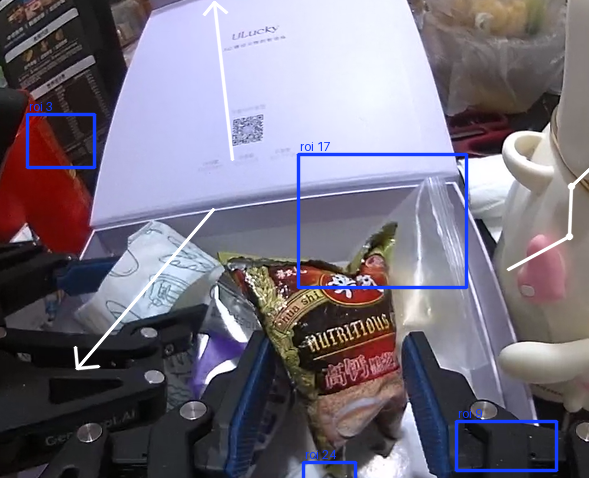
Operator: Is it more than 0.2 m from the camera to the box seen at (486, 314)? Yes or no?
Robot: No.
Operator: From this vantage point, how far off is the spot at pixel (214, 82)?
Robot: It's about 0.221 m away.
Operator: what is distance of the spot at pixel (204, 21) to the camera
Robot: Close to 0.248 m.
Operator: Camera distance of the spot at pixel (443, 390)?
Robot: Around 0.078 m.
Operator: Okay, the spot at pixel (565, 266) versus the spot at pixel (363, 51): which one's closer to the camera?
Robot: The spot at pixel (565, 266), I think.
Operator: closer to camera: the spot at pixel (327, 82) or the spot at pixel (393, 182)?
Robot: That would be the spot at pixel (393, 182).
